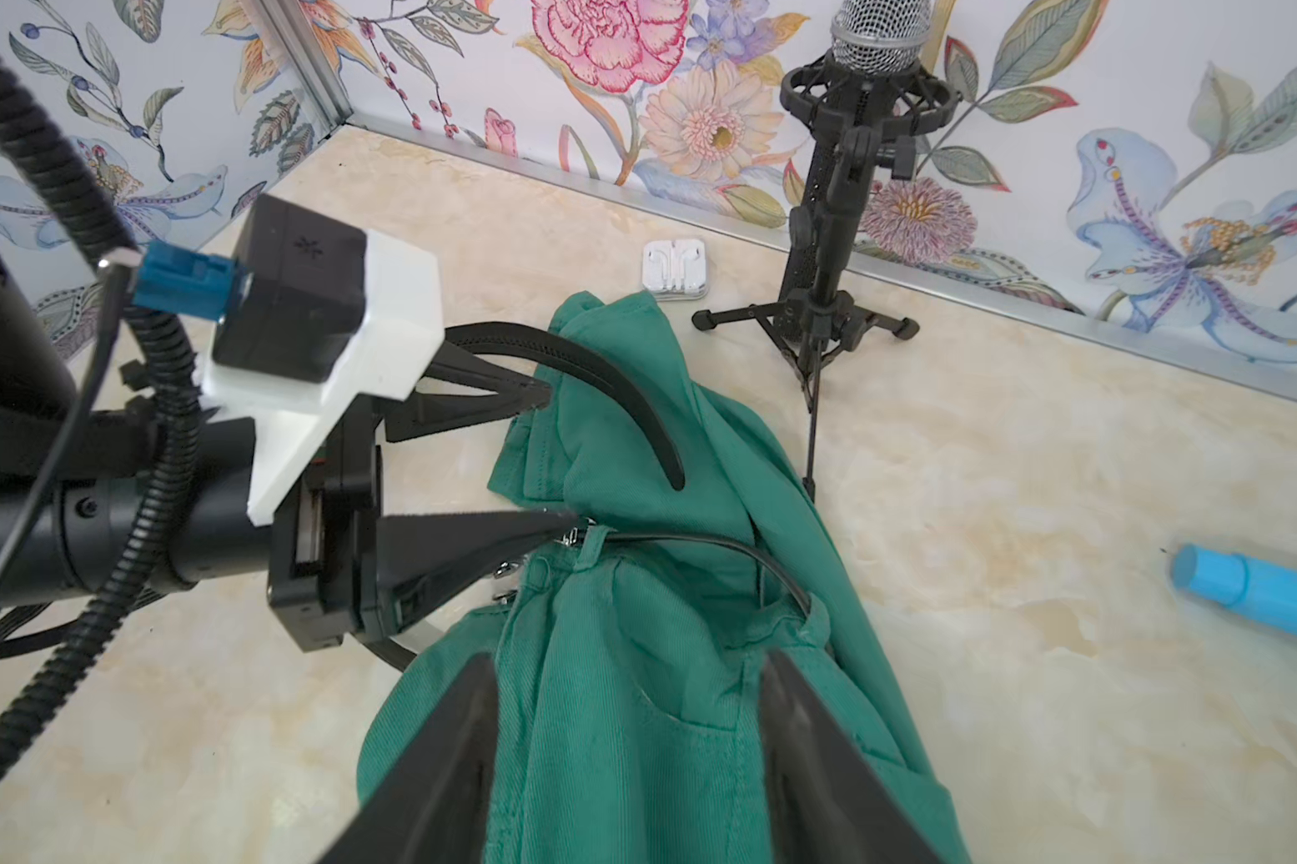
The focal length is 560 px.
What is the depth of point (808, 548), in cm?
32.5
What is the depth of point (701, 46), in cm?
45.1
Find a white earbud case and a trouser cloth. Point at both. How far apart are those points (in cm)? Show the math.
White earbud case: pixel (675, 269), depth ~ 49.3 cm
Trouser cloth: pixel (625, 715), depth ~ 24.2 cm
Gap across the image ~ 22.7 cm
Depth gap = 49.3 - 24.2 = 25.1 cm
Straight-line distance = sqrt(gap across the image**2 + depth gap**2) = sqrt(22.7**2 + 25.1**2) = 33.8 cm
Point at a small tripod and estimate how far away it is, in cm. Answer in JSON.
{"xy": [842, 223], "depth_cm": 29.9}
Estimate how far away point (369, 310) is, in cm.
13.1
